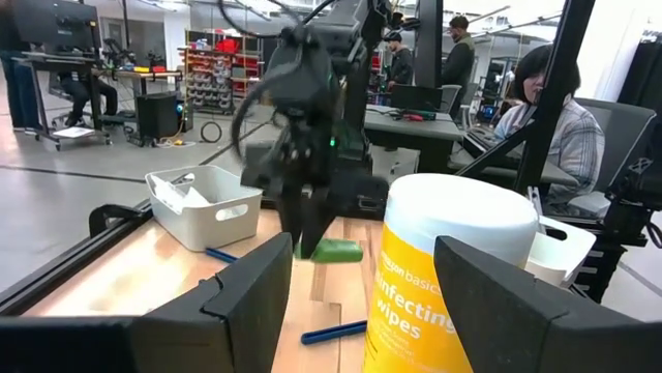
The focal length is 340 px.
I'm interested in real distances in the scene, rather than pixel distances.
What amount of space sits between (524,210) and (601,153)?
1.400 meters

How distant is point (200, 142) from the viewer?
169.57 inches

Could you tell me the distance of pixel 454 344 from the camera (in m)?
0.227

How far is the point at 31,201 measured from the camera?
241.6cm

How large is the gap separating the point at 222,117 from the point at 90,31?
1901 millimetres

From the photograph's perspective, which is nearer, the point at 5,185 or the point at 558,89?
the point at 558,89

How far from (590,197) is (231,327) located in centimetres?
156.8

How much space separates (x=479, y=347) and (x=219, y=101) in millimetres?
5142

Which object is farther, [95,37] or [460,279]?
[95,37]

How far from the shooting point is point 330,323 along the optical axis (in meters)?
0.407

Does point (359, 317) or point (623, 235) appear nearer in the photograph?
point (359, 317)

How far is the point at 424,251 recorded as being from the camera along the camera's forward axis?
0.219 metres

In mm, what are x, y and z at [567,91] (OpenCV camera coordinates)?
(430, -180, 611)

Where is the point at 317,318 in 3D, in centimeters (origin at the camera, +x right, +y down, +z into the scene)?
(-2.1, 15.8, 41.2)

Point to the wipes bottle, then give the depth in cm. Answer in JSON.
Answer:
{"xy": [408, 300], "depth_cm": 23.6}

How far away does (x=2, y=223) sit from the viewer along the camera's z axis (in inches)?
82.66

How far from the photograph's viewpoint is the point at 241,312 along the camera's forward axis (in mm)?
64

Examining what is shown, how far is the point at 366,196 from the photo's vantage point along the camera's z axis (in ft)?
1.109
